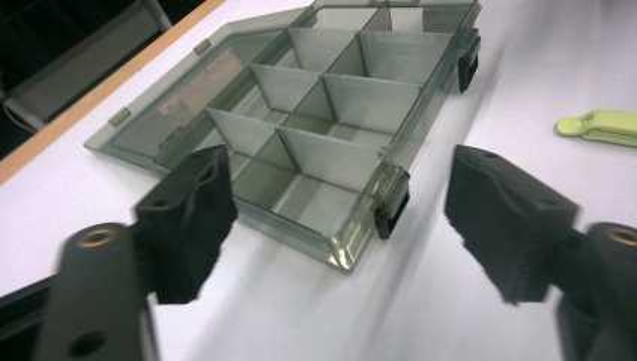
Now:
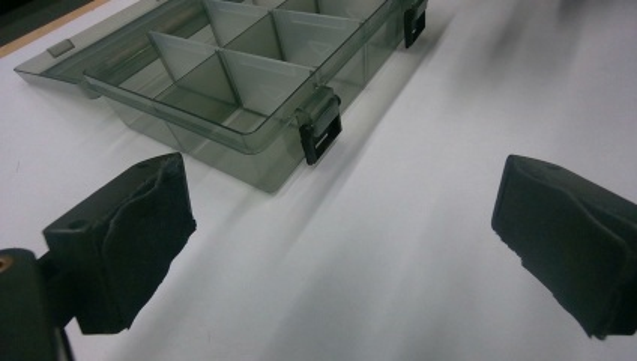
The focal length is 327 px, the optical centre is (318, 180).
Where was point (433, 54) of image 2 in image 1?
[490, 96]
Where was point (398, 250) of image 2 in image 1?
[492, 337]
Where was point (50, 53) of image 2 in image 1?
[111, 124]
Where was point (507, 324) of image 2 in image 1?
out of view
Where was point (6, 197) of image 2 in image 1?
hidden
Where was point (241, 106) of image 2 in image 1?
[300, 171]
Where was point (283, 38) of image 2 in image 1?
[335, 99]
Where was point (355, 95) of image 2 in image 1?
[416, 151]
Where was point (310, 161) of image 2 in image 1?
[383, 237]
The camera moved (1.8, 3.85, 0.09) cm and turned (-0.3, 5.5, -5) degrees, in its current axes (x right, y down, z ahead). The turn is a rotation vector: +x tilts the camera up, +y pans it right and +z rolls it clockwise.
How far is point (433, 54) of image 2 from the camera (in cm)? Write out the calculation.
In image 1: (490, 96)
Lens distortion: small
Without the rotation = (490, 96) rotated by (0.3, -5.5, 5) degrees = (458, 111)
Shift in y = 111 − 54 = 57 px
Pixels from centre = 111 − 180 = -69 px
Depth = (focal length × move down − pixels from centre × move ahead) / shift = (327 × 3.85 − (-69) × 0.09) / 57 = (1258.95 − (-6.21)) / 57 = 1265.16 / 57 = 22.2 cm
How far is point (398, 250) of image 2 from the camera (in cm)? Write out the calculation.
In image 1: (492, 337)
Lens distortion: small
Without the rotation = (492, 337) rotated by (0.3, -5.5, 5) degrees = (440, 341)
Shift in y = 341 − 250 = 91 px
Pixels from centre = 341 − 180 = 161 px
Depth = (focal length × move down − pixels from centre × move ahead) / shift = (327 × 3.85 − 161 × 0.09) / 91 = (1258.95 − 14.49) / 91 = 1244.46 / 91 = 13.7 cm
